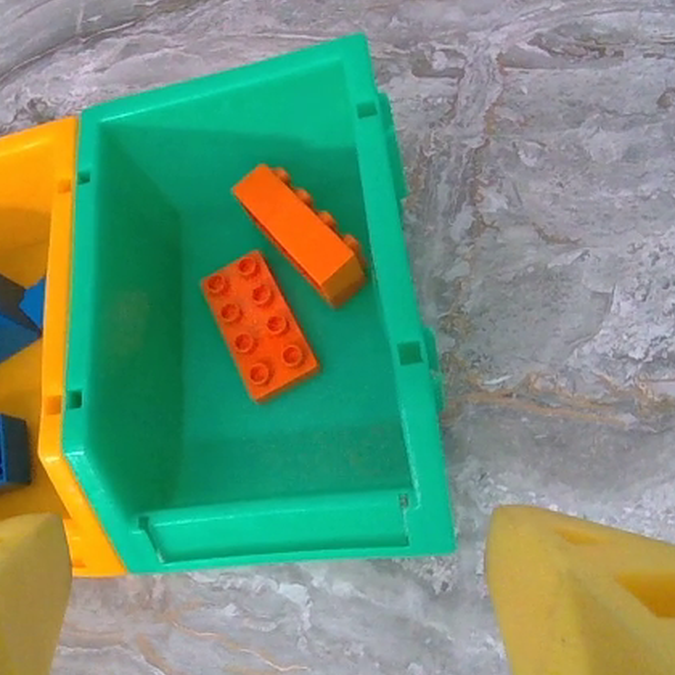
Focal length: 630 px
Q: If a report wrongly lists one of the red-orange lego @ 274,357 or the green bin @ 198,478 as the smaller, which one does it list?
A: the green bin
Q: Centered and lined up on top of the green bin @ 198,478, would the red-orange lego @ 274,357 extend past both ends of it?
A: no
